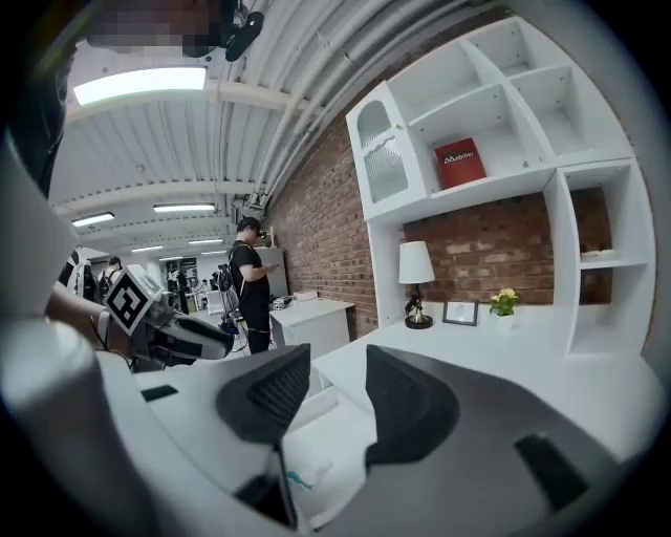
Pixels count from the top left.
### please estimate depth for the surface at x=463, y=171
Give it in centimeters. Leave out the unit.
46.8

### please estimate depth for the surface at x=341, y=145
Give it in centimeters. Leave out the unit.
124.2

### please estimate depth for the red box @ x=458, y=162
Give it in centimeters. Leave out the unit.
47.3

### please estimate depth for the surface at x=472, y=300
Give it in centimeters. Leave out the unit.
56.0

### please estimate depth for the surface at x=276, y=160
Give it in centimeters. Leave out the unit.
216.4

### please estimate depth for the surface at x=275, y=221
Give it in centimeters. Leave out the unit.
308.2

